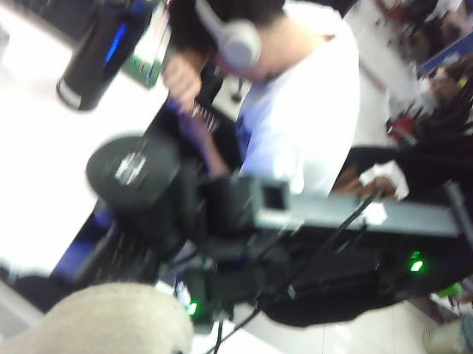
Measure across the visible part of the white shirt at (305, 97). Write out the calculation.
Actual size ≈ 23.5 cm
Edges: (266, 83), (357, 117)
Size in the image = √((357 - 266)² + (117 - 83)²) = 97 px
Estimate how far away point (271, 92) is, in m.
0.86
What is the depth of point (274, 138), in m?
0.81
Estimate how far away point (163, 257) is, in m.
0.31
